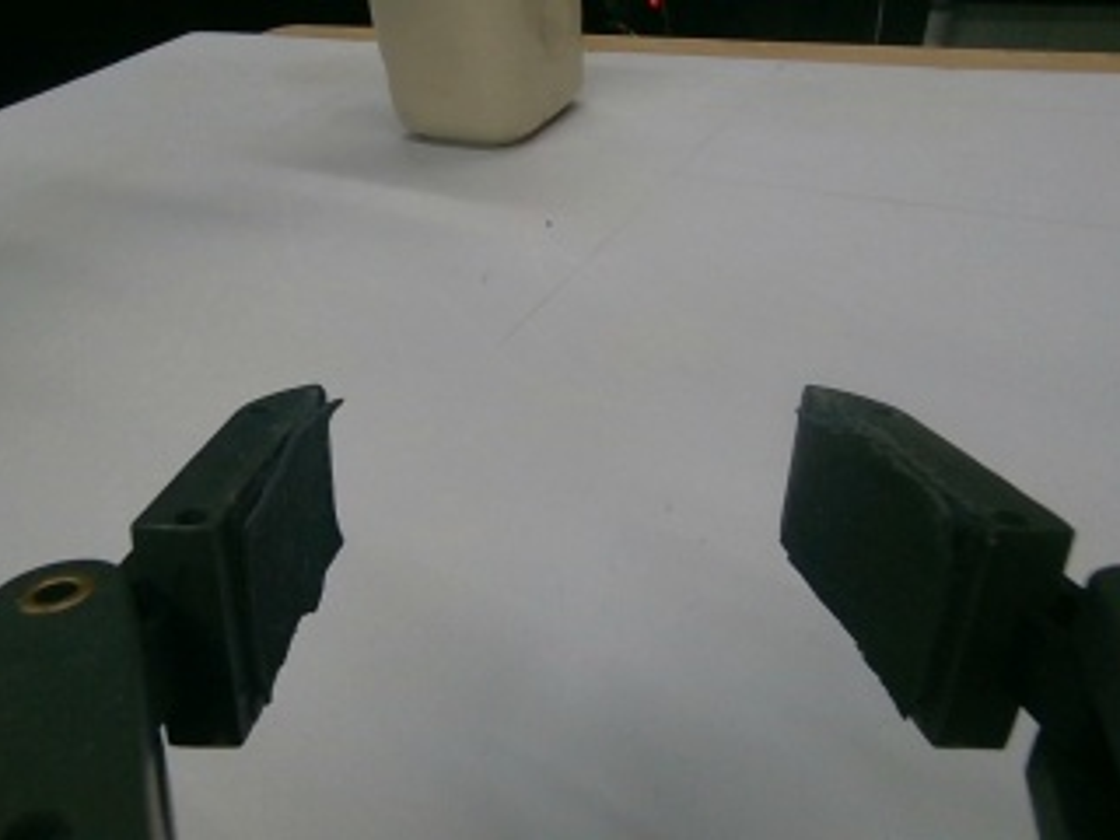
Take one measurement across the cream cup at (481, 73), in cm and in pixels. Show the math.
Physical size ≈ 9.5 cm
Opposite edges: (386, 73), (582, 73)
Size in the image = 582 - 386 = 196 px
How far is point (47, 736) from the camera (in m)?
0.051
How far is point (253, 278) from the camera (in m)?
0.300
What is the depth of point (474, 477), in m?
0.200
